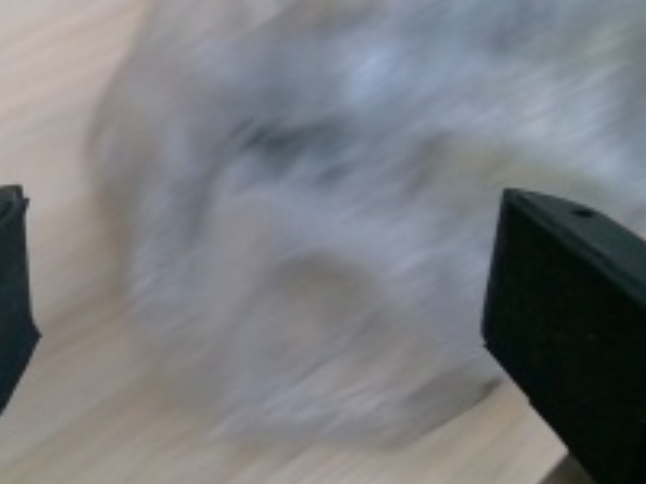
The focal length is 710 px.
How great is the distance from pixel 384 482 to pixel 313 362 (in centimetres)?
4.7

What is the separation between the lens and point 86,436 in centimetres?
19.1

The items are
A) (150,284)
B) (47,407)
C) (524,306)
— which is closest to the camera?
(524,306)

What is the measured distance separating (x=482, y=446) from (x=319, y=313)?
8.1cm

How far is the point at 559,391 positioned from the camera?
0.320 feet

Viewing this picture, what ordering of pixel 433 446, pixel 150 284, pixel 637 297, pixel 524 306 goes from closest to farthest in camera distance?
pixel 637 297 → pixel 524 306 → pixel 150 284 → pixel 433 446

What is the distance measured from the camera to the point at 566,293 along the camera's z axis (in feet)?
0.313

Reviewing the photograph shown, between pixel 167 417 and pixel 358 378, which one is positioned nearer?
pixel 167 417

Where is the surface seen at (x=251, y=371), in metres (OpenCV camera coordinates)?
(-0.023, 0.040, 0.217)

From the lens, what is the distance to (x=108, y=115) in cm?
22.7

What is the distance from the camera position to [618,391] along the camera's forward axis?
8.6cm

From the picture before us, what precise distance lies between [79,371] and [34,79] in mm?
98

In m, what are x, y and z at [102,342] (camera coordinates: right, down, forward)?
(-0.066, 0.030, 0.203)

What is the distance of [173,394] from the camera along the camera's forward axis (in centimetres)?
20.8

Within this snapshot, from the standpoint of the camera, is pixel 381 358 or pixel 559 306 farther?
pixel 381 358

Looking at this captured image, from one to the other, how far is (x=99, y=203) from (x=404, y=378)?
4.43 inches

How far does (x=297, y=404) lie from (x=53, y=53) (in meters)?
0.142

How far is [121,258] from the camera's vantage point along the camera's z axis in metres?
0.215

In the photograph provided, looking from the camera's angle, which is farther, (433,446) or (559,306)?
(433,446)

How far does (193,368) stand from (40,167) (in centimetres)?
7.9

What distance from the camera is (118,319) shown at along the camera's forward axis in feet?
0.681

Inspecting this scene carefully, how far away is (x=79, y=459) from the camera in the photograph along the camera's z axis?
188 mm

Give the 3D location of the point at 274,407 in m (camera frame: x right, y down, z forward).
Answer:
(-0.016, 0.051, 0.218)
